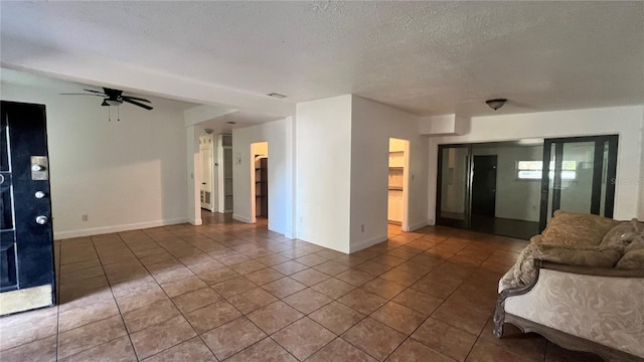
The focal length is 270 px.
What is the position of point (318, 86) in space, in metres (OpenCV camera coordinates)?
(-0.05, -1.31, 3.82)

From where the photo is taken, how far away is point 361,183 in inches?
178

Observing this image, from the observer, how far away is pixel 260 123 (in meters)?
5.93

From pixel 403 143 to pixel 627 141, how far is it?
3713 mm

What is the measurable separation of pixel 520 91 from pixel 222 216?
6952 millimetres

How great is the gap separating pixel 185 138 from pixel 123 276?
3983 millimetres

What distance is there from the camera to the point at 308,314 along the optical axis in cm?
266

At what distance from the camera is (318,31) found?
2158mm

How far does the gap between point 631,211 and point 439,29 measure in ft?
16.5

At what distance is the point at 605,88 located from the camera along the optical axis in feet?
11.9

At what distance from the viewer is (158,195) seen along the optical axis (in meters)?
6.34

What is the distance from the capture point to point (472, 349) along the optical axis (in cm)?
218

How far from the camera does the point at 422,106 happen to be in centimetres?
492

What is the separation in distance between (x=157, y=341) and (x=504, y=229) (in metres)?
6.63

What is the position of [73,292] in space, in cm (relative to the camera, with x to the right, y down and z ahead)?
(-281, 126, 310)

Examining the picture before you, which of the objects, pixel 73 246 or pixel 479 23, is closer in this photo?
pixel 479 23

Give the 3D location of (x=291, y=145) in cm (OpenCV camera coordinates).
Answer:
(-58, -67, 514)

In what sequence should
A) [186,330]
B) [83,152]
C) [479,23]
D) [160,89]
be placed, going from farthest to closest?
[83,152], [160,89], [186,330], [479,23]

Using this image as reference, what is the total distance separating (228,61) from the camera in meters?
2.89

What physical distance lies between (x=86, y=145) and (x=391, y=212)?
22.0ft

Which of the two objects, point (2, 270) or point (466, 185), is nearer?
point (2, 270)

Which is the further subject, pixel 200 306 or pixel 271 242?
pixel 271 242

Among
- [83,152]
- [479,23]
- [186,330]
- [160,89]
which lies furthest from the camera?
[83,152]
